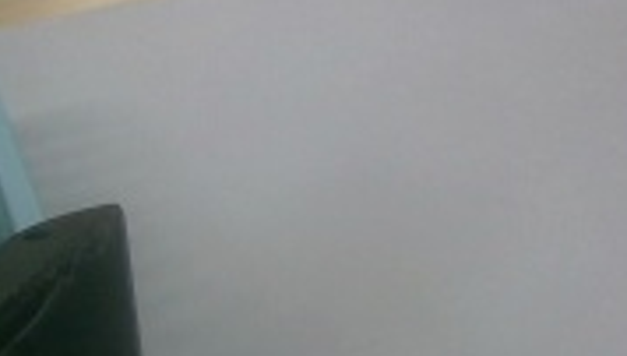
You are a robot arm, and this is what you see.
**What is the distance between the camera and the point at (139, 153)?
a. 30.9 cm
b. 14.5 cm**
a. 30.9 cm

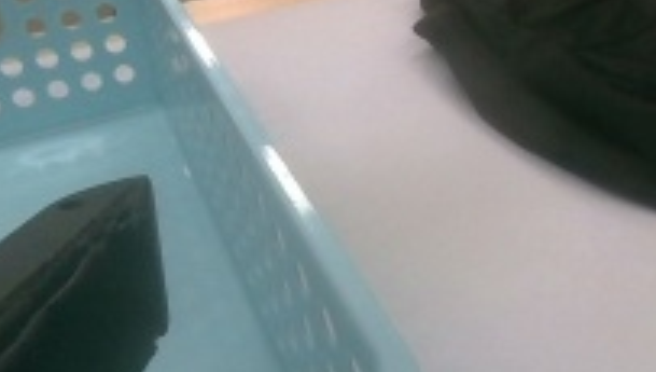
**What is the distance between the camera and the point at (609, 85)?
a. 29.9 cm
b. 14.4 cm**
a. 29.9 cm

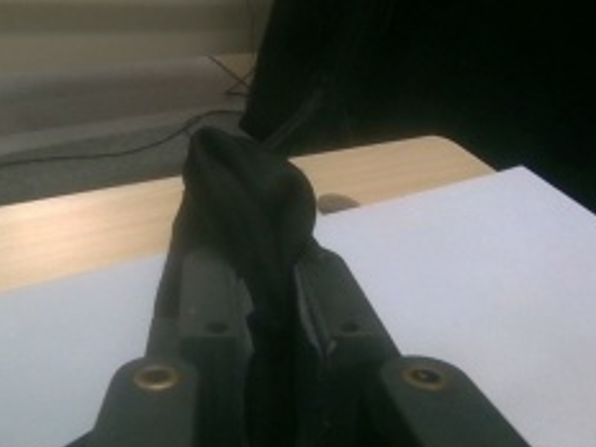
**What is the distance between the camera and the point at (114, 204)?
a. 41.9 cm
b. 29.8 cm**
a. 41.9 cm

